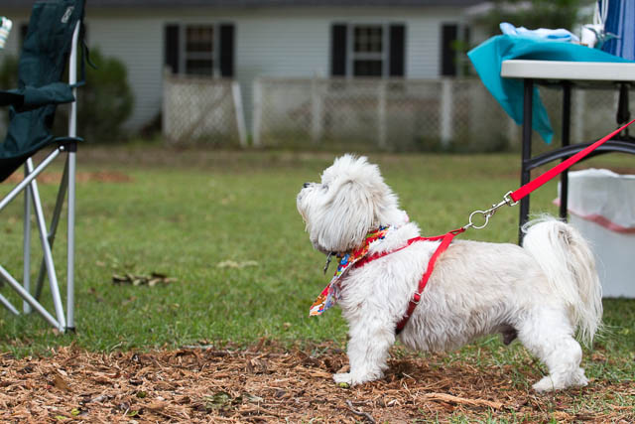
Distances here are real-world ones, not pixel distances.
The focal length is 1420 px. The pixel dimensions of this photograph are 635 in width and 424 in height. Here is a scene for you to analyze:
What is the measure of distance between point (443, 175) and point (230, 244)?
13410 mm

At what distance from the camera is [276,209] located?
18.5 m

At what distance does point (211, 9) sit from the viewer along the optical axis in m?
43.8

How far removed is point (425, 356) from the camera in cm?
762

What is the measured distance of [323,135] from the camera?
3773 centimetres

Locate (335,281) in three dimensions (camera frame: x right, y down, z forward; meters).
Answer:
(0.08, 0.32, 6.53)

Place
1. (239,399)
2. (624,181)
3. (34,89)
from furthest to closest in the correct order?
(624,181)
(34,89)
(239,399)

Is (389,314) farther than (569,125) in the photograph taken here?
No

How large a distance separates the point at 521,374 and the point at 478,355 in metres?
0.66

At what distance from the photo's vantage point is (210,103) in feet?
131

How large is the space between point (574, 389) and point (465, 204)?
12767 millimetres

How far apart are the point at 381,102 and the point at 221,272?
25628 millimetres

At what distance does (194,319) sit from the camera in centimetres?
877

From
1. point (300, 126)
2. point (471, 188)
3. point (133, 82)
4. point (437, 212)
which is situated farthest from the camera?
point (133, 82)

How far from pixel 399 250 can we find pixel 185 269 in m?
5.47

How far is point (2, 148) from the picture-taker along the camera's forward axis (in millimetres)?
8107

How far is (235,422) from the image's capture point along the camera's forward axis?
553 cm

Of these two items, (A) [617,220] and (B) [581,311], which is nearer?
(B) [581,311]

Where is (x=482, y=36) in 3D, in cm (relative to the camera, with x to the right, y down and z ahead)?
(470, -500, 4032)

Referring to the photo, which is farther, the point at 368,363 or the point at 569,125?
the point at 569,125

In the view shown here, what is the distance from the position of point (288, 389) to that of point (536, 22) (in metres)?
30.2

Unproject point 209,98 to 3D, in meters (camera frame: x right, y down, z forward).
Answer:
(-3.03, -3.19, 39.93)

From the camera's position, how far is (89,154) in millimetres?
34124
